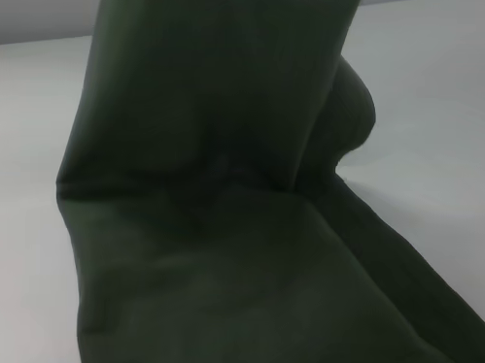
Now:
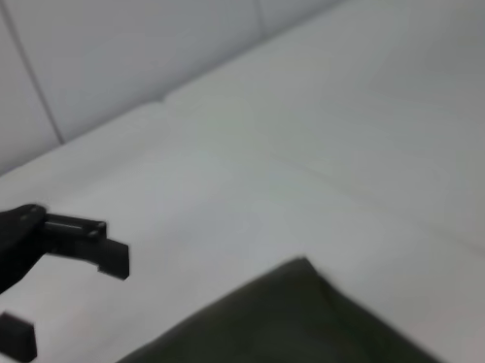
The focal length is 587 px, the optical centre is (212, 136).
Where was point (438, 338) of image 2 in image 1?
[471, 281]
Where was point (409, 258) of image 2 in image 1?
[459, 214]
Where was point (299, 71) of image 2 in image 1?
[386, 41]
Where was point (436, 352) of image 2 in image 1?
[467, 291]
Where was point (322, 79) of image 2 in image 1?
[407, 53]
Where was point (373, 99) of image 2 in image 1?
[455, 84]
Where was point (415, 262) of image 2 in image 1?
[464, 219]
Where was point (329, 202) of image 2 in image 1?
[390, 149]
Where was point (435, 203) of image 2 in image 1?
out of view
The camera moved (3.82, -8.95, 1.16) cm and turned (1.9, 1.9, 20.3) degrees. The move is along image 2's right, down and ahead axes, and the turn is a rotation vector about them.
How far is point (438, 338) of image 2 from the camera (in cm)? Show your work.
Match in image 1: (471, 281)
Lens distortion: small
With the camera's turn undone = (471, 281) rotated by (-1.9, -1.9, -20.3) degrees = (487, 204)
Shift in y = 204 - 338 = -134 px
Pixels from centre = 204 - 136 = 68 px
Depth = (focal length * move down - pixels from centre * move ahead) / shift = (587 * (-8.95) - 68 * 1.16) / (-134) = (-5253.65 - 78.88) / (-134) = -5332.53 / (-134) = 39.8 cm
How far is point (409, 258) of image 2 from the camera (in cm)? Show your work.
Match in image 1: (459, 214)
Lens distortion: small
With the camera's turn undone = (459, 214) rotated by (-1.9, -1.9, -20.3) degrees = (452, 146)
Shift in y = 146 - 258 = -112 px
Pixels from centre = 146 - 136 = 10 px
Depth = (focal length * move down - pixels from centre * move ahead) / shift = (587 * (-8.95) - 10 * 1.16) / (-112) = (-5253.65 - 11.6) / (-112) = -5265.25 / (-112) = 47.0 cm
